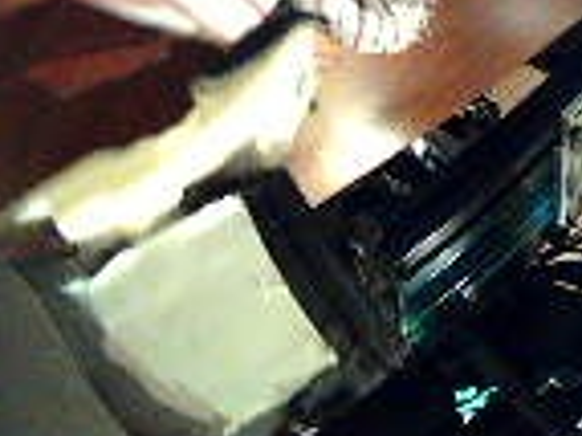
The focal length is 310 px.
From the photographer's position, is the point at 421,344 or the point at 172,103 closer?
the point at 172,103

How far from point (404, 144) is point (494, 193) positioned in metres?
0.165

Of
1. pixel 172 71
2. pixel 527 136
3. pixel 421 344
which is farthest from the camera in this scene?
pixel 421 344

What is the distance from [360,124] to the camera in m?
0.077

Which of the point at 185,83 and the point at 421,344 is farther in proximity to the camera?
the point at 421,344

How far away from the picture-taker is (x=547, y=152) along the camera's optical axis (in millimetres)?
199

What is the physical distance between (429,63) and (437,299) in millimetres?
237

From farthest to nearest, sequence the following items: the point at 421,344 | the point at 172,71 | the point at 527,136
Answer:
1. the point at 421,344
2. the point at 527,136
3. the point at 172,71

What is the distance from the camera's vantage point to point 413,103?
78 mm

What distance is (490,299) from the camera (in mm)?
310

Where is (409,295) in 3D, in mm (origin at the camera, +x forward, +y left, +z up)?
(237, -87, -64)

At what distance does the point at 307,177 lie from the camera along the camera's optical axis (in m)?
0.083

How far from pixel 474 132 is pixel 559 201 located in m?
0.135

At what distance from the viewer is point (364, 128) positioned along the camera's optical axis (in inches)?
3.09

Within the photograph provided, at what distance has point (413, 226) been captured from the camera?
21.4cm

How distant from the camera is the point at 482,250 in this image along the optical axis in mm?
241

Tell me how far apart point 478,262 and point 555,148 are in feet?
0.397

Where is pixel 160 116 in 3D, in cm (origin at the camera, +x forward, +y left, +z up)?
(6.4, 2.9, 2.0)

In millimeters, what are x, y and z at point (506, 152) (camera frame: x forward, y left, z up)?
(197, -163, 38)

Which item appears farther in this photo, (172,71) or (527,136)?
(527,136)

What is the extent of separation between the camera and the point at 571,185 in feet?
0.749

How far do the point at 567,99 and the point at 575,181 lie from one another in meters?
0.090

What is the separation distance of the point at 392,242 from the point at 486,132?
4.82 inches
